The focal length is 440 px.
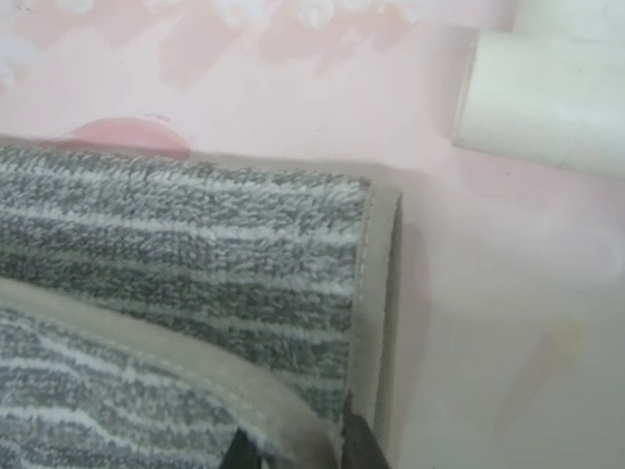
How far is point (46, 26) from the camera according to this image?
0.577ft

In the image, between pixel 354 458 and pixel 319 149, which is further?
pixel 319 149

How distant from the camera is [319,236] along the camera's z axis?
12.5cm

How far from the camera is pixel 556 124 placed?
0.120 m

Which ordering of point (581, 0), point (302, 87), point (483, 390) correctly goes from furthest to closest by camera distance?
1. point (302, 87)
2. point (483, 390)
3. point (581, 0)

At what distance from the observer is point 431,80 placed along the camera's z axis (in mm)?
157

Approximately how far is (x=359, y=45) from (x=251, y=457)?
133 millimetres

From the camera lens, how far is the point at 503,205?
5.84 inches

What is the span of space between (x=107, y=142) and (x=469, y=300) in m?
0.140

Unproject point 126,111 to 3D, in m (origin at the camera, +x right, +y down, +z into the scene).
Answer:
(-0.072, -0.045, 0.166)

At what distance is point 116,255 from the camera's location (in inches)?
5.34

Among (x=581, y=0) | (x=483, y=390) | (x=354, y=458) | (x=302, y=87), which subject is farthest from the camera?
(x=302, y=87)

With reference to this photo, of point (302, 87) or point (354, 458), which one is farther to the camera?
point (302, 87)

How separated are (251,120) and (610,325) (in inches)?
5.17

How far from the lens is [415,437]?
139 mm

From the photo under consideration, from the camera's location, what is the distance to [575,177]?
0.147 meters

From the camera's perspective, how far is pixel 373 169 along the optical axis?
153mm

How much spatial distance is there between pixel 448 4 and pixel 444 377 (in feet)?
0.404

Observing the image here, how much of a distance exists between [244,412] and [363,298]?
4.4 cm

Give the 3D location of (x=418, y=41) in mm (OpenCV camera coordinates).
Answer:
(39, -67, 160)

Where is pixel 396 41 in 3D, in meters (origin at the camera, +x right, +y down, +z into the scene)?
(0.031, -0.067, 0.161)

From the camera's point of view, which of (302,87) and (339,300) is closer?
(339,300)

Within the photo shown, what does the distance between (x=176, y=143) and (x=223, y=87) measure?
27 millimetres
